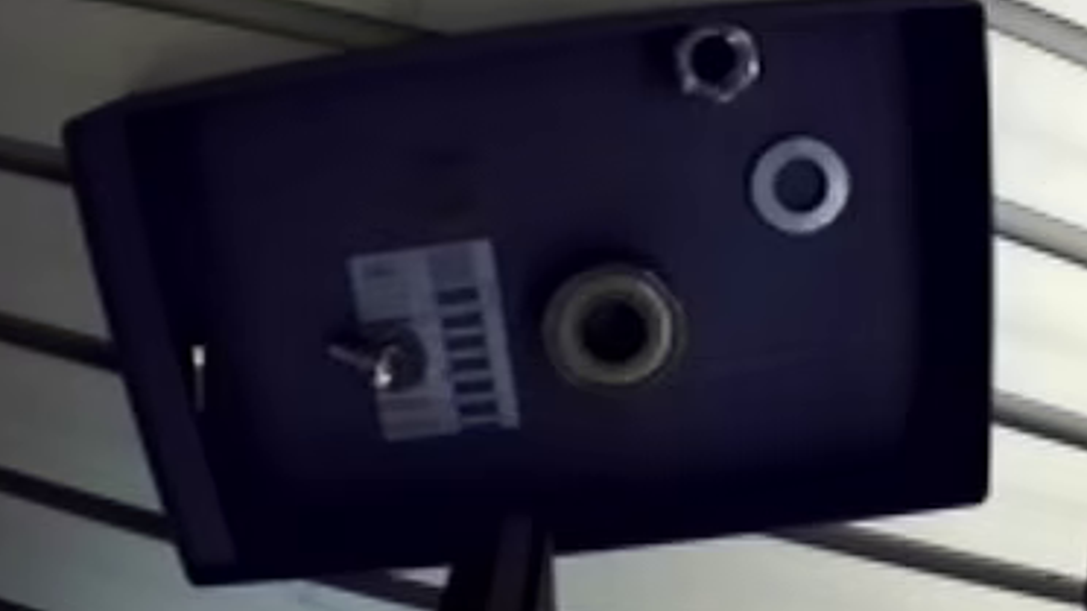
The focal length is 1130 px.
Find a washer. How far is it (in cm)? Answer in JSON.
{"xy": [799, 150], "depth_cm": 25.7}
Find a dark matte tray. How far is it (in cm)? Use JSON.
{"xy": [518, 138], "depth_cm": 25.8}
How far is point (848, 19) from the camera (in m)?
0.247
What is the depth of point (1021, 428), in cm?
30.3
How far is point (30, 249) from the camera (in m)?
0.271
